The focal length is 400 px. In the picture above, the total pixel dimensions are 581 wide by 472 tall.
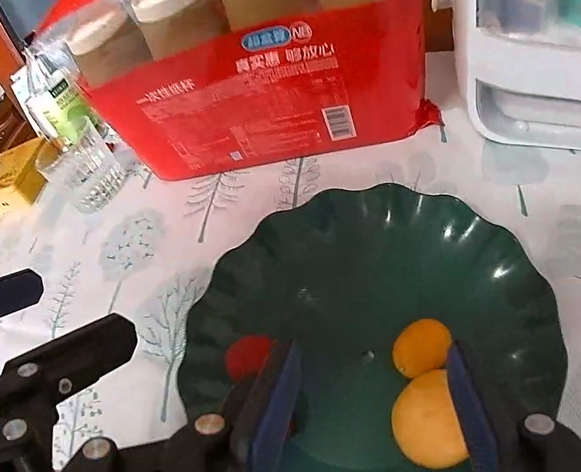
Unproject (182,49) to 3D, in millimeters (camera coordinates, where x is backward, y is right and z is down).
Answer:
(-259, -84, -133)

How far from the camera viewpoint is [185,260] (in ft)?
1.11

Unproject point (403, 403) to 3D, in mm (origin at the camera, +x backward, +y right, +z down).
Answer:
(-181, 54, 85)

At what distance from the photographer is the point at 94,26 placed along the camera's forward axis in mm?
250

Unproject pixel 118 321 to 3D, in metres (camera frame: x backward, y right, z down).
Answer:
(-0.131, -0.063, 0.030)

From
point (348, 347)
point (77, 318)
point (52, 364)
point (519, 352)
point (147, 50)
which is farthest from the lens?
point (77, 318)

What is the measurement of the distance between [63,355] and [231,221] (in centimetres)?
24.4

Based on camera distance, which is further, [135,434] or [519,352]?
[135,434]

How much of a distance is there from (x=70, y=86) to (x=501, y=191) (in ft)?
1.76

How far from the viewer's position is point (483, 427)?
0.07 meters

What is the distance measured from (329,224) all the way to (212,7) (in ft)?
0.60

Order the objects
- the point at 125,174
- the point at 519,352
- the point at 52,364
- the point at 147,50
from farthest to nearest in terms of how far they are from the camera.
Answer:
1. the point at 125,174
2. the point at 147,50
3. the point at 519,352
4. the point at 52,364

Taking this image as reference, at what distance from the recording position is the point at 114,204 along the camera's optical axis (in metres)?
0.42

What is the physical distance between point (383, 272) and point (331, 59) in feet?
0.51

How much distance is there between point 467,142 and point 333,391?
0.782ft

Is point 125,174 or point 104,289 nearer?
point 104,289

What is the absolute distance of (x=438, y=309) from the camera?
0.23 m

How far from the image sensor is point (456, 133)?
12.88 inches

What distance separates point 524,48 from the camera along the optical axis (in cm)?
20.7

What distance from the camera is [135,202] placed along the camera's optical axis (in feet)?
1.35

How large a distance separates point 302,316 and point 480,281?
0.396 ft

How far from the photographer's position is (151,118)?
0.32 meters

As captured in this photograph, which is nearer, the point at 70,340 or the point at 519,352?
the point at 70,340
